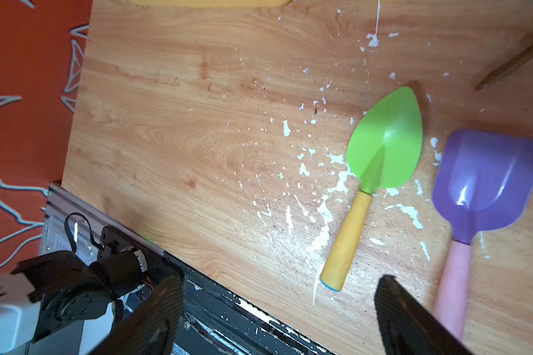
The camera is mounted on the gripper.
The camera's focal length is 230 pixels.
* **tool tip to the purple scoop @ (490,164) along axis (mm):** 130
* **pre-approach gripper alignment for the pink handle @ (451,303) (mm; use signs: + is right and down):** 159, 123
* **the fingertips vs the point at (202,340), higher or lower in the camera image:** higher
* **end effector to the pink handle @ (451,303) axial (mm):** 75
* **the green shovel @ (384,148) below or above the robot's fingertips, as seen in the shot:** above
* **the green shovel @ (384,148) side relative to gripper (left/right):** right
